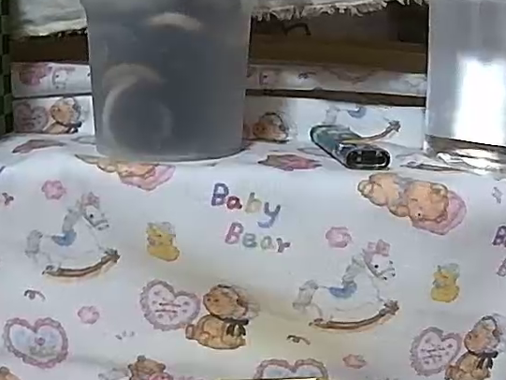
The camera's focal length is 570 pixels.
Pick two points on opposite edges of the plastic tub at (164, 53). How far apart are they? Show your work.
Real size ≈ 7.9 cm
Edge pixels: (88, 52), (249, 49)
Apparent size = √((249 − 88)² + (52 − 49)²) = 161 px
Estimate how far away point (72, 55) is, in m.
0.354
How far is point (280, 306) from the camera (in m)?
0.256
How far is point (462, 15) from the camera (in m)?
0.254
